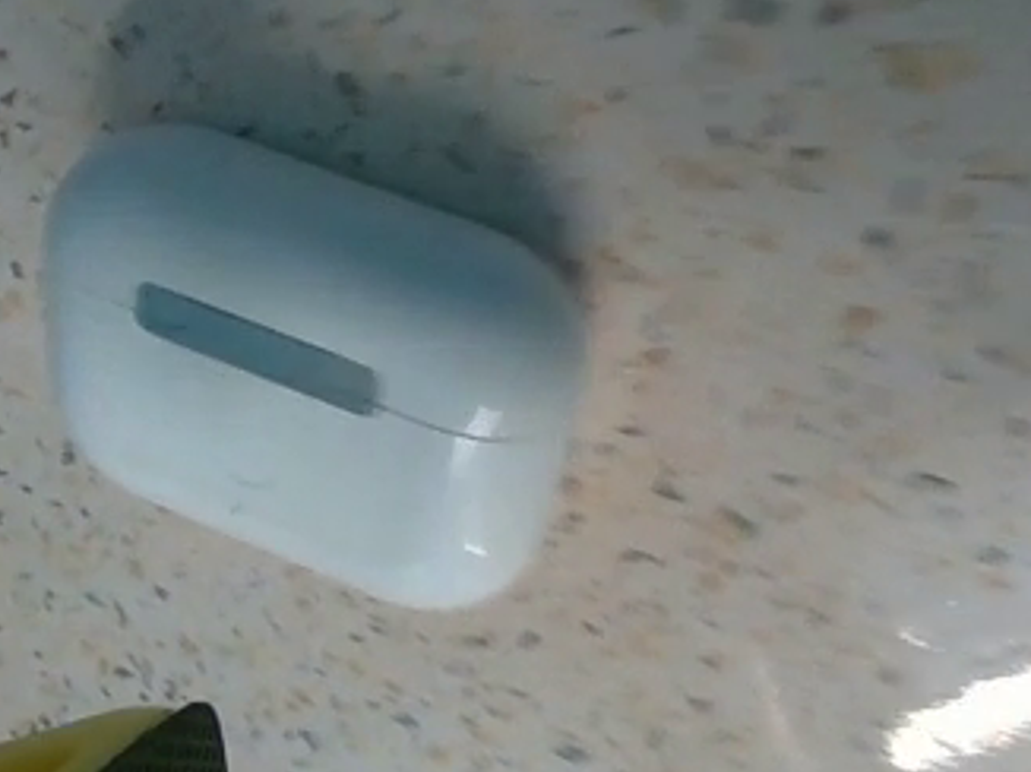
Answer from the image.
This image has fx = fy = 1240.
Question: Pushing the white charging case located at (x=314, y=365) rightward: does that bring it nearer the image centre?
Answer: Yes

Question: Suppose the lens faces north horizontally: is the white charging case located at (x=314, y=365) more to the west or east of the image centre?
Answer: West

